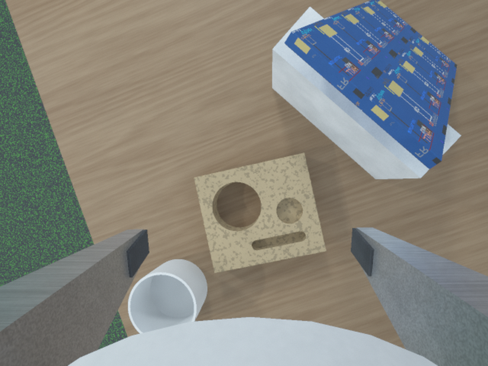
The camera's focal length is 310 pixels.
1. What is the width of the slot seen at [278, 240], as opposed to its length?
9 millimeters
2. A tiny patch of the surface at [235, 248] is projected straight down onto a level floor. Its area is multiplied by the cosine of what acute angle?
0 degrees
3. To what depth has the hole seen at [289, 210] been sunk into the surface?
9 millimeters
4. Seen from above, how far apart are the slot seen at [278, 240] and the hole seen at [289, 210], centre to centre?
29 millimeters
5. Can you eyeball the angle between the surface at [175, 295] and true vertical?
90 degrees
